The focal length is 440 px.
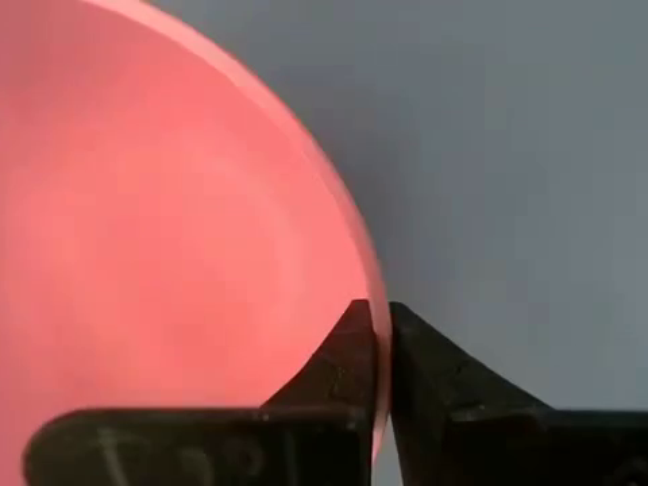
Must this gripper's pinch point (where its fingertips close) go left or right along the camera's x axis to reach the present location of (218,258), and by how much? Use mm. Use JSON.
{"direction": "left", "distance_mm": 46}

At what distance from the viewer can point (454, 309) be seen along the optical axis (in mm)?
150

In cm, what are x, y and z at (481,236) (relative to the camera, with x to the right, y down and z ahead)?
(5.0, -0.2, 13.9)

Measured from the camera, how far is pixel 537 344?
0.491ft

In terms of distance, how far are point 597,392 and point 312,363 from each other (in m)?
0.133

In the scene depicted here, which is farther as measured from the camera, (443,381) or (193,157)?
(193,157)

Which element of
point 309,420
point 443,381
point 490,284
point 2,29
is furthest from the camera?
point 490,284

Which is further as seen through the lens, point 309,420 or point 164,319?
point 164,319

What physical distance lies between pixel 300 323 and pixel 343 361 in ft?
0.181

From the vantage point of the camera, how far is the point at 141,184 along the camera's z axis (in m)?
0.129

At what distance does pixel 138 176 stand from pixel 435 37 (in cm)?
9.3

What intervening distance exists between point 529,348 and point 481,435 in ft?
0.385

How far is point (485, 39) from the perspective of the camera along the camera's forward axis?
0.117m

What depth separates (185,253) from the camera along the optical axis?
0.444 ft

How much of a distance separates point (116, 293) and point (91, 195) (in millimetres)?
33

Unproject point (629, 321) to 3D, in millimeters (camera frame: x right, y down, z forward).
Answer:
(102, 26, 141)

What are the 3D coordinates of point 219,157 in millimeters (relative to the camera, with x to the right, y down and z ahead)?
(-28, -23, 119)

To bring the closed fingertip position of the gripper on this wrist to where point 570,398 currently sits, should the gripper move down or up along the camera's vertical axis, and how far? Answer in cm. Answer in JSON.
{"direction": "down", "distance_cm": 3.8}

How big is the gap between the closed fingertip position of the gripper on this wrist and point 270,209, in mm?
42

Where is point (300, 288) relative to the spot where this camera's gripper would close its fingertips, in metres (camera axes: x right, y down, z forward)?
(-0.020, -0.006, 0.017)

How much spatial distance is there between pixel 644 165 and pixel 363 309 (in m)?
0.097

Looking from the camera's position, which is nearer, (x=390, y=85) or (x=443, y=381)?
(x=443, y=381)

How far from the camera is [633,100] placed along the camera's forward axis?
11.9 centimetres

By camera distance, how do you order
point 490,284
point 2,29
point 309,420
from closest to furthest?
point 309,420
point 2,29
point 490,284

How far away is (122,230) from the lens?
13.6cm

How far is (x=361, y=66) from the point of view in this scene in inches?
4.85

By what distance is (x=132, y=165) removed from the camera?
0.127 meters
